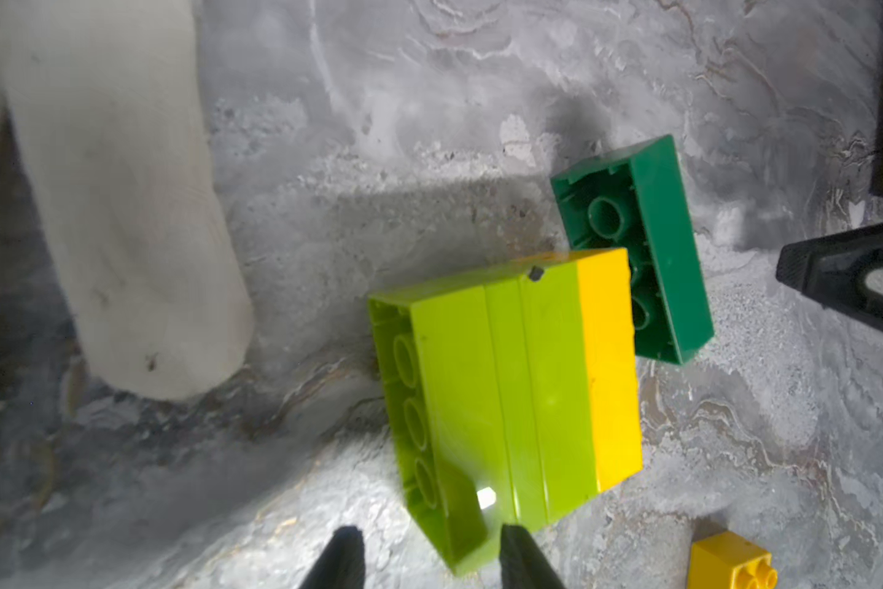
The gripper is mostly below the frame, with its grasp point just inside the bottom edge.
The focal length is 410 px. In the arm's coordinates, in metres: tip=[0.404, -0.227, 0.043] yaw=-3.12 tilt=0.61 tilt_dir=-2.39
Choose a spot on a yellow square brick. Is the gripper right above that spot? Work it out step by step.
Yellow square brick: pixel (732, 573)
Where the gripper would land: (433, 549)
Gap right in the picture ~ 0.152 m
Gap up in the picture ~ -0.061 m
Picture right, in the arm's axes = (cos(yaw), sin(yaw)) = (cos(-3.12), sin(-3.12)) = (-1.000, -0.022)
Picture up, in the arm's axes = (-sin(yaw), cos(yaw)) = (0.022, -1.000)
Move = gap right * picture right + gap up * picture up = 0.152 * (-1.000, -0.022) + (-0.061) * (0.022, -1.000) = (-0.153, 0.058) m
Goal = tip + move = (0.404, -0.227) + (-0.153, 0.058) = (0.251, -0.169) m
Length of the move = sqrt((-0.153)**2 + 0.058**2) = 0.164 m
Lined up (within 0.02 m)? 0.164 >= 0.02, so no
